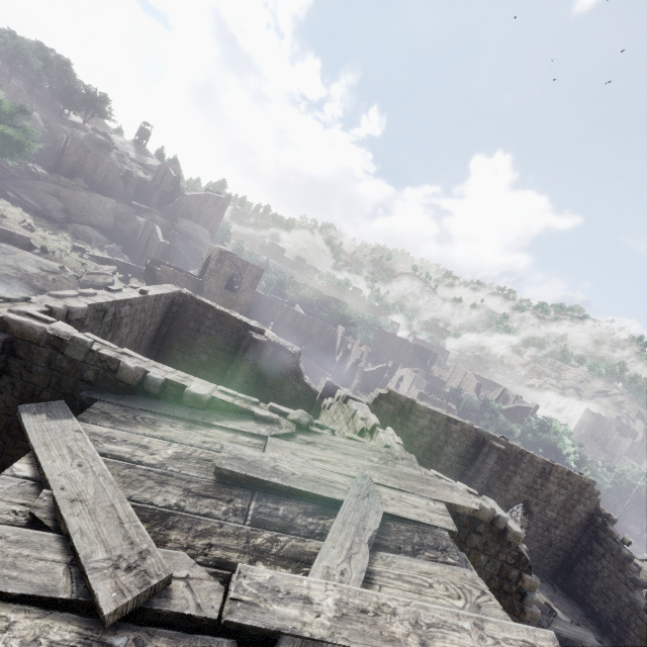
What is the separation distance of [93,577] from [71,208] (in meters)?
68.6

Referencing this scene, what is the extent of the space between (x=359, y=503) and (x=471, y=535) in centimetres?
489

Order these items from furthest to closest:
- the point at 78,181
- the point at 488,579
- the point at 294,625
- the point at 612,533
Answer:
the point at 78,181 > the point at 612,533 > the point at 488,579 > the point at 294,625

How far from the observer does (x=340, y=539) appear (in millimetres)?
4832

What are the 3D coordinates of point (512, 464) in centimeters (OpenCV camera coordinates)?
(1128, 844, 1936)

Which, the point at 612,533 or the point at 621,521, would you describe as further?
the point at 621,521

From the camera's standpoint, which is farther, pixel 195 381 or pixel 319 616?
pixel 195 381

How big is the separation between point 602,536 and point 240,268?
128 ft

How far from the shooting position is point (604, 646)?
16.8m

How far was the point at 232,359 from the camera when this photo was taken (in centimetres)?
1669

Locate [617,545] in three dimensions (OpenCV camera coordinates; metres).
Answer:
(17.32, 13.09, 19.08)

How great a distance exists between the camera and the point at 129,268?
45469 millimetres

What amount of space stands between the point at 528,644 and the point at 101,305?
38.5ft

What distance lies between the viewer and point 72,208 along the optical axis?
54.7 m

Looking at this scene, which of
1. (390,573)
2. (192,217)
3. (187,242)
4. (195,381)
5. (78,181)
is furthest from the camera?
(192,217)

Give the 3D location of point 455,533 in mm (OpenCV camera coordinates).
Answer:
(2372, 3772, 5816)

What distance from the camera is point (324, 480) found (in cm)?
591

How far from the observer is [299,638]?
3.56m

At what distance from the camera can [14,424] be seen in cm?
674

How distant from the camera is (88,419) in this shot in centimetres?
597

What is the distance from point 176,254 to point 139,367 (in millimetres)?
65436

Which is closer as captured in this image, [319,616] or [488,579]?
[319,616]

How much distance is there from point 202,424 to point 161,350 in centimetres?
1108
